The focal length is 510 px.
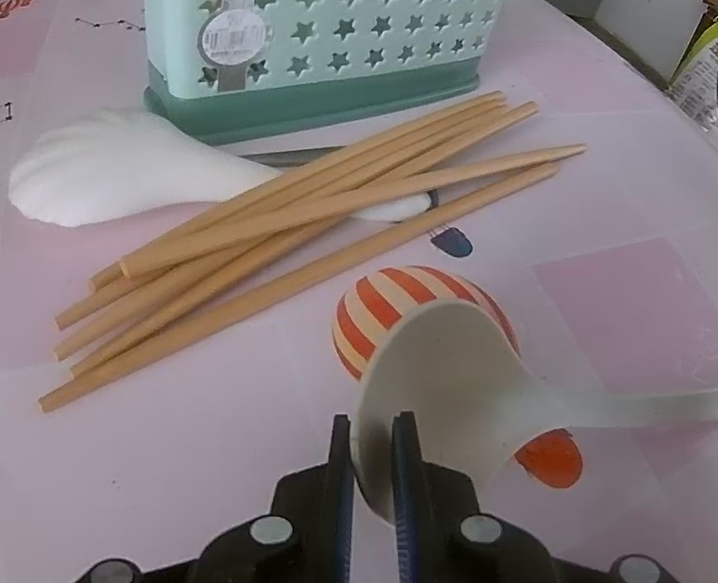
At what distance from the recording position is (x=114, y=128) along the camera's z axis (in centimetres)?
17.3

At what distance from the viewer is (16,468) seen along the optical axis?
10.9cm

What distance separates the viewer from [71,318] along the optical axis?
0.407 ft

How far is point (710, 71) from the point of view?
1026 millimetres

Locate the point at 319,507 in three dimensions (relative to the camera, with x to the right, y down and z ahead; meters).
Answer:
(-0.007, 0.037, 0.082)

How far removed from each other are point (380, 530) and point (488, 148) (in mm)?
180

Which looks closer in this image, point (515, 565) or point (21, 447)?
point (515, 565)

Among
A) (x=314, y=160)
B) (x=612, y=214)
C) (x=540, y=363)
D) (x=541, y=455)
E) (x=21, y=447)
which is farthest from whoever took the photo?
(x=612, y=214)

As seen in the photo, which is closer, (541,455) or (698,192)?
(541,455)

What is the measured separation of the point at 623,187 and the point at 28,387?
0.886 ft

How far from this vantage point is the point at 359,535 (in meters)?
0.119

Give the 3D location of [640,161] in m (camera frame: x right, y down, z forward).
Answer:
(0.161, -0.076, 0.255)

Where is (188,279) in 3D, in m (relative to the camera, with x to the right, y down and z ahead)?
(-0.049, -0.004, 0.142)

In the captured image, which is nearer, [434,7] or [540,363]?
[540,363]

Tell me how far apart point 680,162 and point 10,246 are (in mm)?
349

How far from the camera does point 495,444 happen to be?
0.455 ft

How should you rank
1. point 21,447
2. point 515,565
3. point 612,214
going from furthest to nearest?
point 612,214, point 21,447, point 515,565

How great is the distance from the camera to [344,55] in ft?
0.652

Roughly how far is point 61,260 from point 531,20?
391 mm

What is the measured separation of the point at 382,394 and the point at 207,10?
0.467 feet

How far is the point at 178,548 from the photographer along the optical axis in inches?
4.26

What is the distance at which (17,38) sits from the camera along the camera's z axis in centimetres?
24.9

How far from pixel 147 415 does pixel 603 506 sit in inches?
5.31
